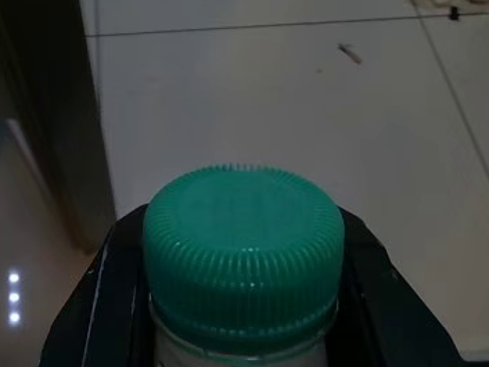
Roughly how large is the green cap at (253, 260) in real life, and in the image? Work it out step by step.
Physical size ~ 2.4 cm
Endpoints: (144, 255), (340, 265)
Size in pixels = sqrt((340 - 144)**2 + (265 - 255)**2) = 196 px
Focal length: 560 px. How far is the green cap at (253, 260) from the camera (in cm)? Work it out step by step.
Depth = focal length * physical size / size in pixels = 560 * 2.4 / 196 = 6.9 cm
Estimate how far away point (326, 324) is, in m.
0.071
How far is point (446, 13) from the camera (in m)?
0.875
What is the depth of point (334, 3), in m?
0.877
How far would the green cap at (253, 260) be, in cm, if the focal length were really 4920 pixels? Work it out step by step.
Depth = focal length * physical size / size in pixels = 4920 * 2.4 / 196 = 60.2 cm
